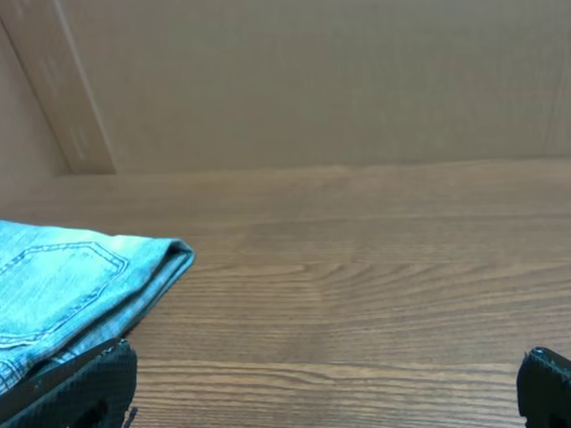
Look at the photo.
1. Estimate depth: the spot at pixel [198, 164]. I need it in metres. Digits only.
0.663
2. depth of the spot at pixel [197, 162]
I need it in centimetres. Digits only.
66.1
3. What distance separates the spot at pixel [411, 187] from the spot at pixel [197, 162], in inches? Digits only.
13.2
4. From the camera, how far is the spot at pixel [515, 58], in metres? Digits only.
0.499
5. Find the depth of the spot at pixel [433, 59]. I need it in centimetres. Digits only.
51.8
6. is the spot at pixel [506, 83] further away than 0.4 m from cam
yes
